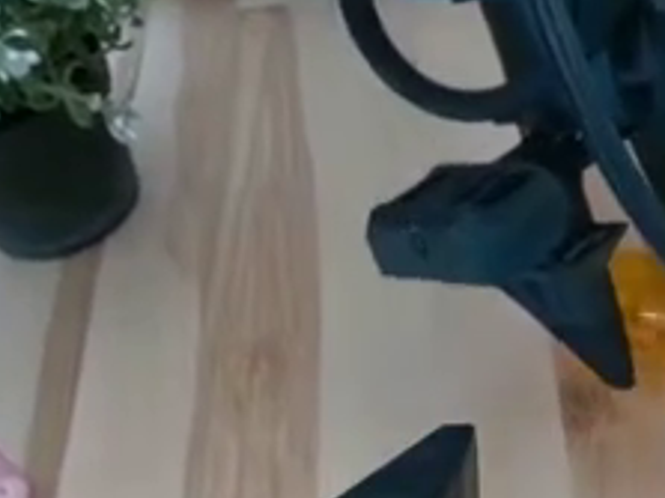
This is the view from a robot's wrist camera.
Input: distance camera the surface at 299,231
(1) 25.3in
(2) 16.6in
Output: 2
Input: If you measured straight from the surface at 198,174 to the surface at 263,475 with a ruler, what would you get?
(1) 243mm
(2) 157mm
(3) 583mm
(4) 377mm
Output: 2
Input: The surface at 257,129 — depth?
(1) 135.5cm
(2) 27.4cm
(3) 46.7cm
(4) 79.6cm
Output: 3
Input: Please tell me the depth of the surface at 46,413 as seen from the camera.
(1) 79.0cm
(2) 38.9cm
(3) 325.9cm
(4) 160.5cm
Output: 2
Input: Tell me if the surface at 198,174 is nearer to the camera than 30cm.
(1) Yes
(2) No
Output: 2
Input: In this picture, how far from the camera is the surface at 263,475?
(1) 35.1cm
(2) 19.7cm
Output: 1
